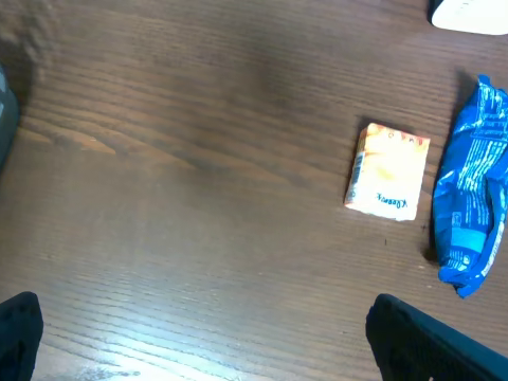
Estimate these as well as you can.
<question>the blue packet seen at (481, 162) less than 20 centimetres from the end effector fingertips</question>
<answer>No</answer>
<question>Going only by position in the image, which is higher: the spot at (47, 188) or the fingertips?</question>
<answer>The spot at (47, 188)</answer>
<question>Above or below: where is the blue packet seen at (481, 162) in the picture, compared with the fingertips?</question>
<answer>Above</answer>
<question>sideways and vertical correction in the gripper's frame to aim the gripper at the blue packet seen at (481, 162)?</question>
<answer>Right by 24.5 centimetres and down by 3.6 centimetres</answer>
